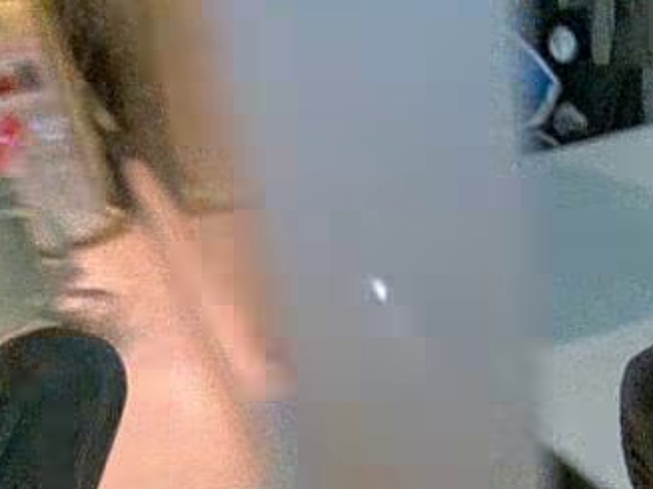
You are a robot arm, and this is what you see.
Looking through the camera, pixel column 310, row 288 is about 26 centimetres away.
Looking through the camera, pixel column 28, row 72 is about 53 centimetres away.
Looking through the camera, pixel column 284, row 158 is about 25 centimetres away.
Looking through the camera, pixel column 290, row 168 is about 25 centimetres away.
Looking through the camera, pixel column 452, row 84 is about 25 centimetres away.
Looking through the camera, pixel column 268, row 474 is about 27 centimetres away.
